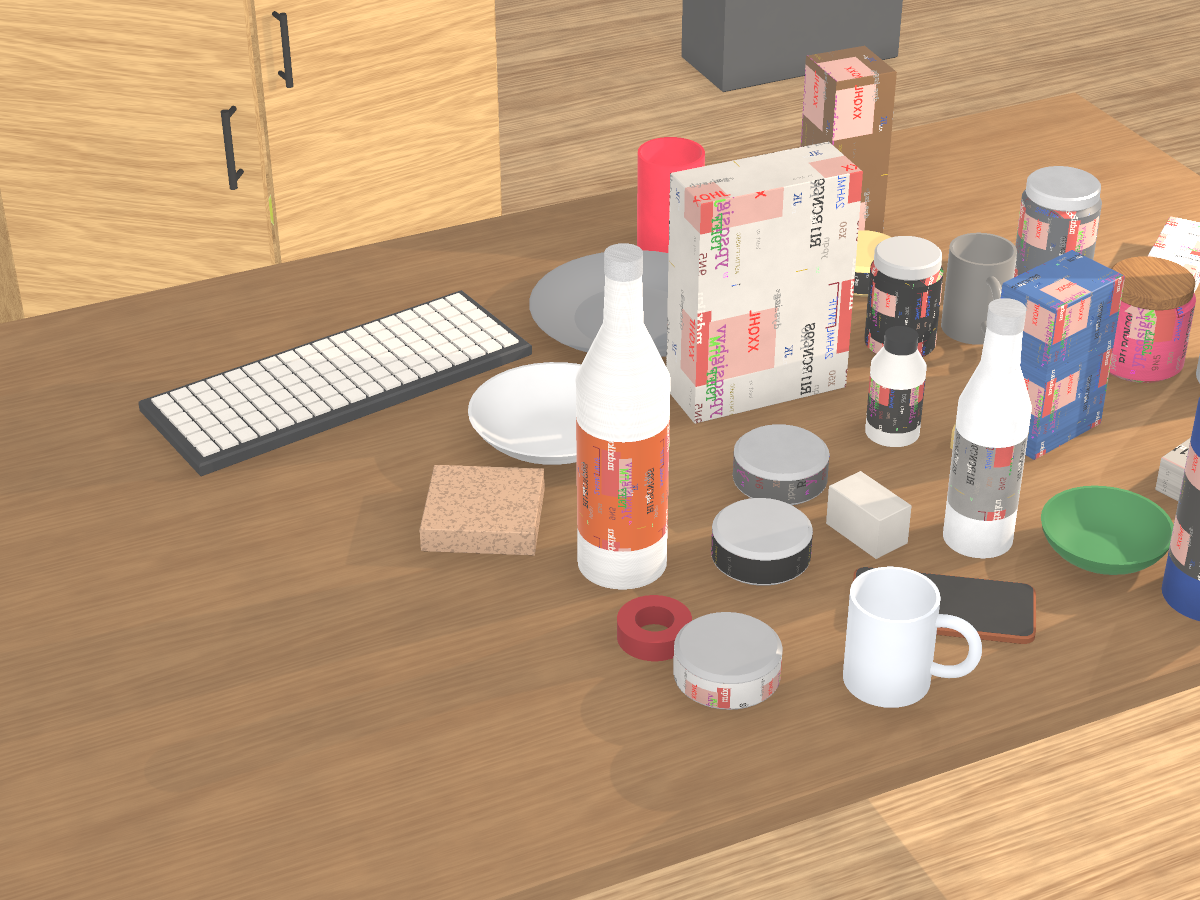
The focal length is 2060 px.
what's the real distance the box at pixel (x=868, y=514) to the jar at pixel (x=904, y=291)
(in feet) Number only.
1.0
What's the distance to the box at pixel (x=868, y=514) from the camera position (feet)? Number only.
5.7
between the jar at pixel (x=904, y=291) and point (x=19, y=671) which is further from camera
jar at pixel (x=904, y=291)
